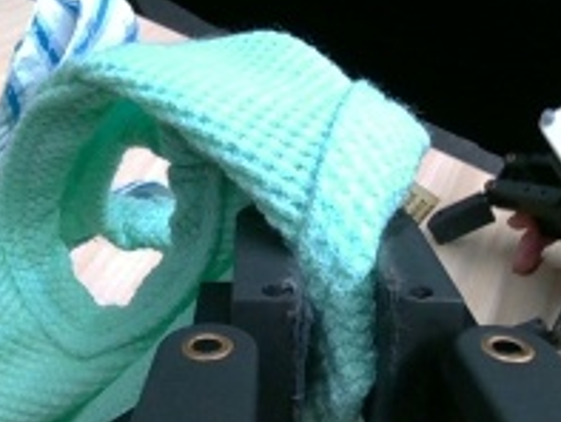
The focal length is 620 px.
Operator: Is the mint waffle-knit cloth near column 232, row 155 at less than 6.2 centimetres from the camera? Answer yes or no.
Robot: No
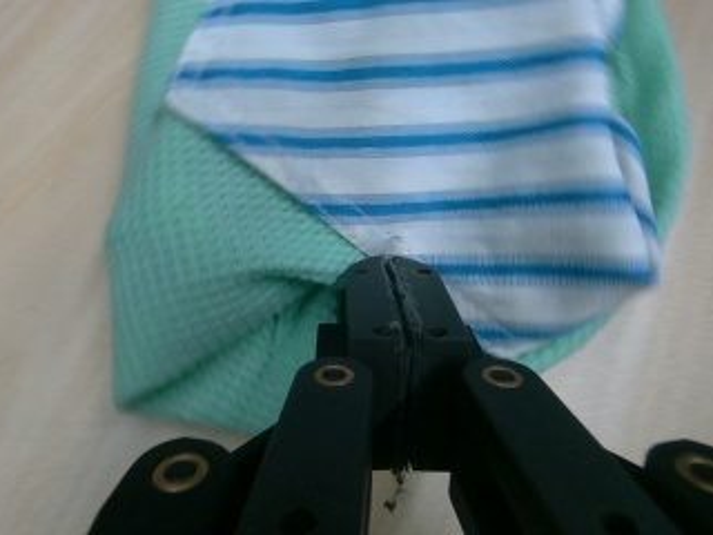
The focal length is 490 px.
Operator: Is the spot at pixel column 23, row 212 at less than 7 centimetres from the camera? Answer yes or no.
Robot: No
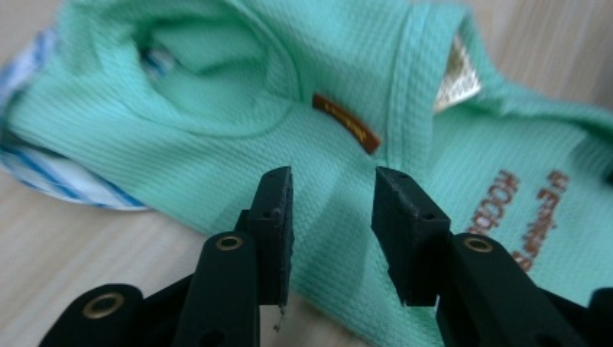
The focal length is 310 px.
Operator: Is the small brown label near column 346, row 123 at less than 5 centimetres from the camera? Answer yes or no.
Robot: No
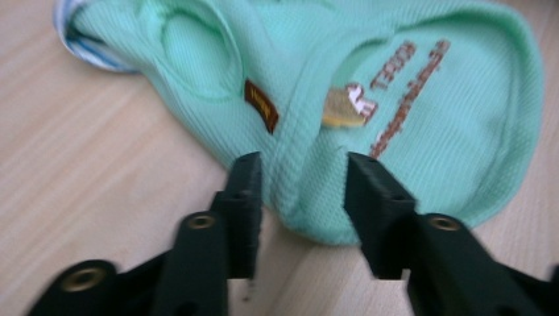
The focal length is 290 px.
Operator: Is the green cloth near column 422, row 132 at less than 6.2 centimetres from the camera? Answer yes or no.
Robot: No
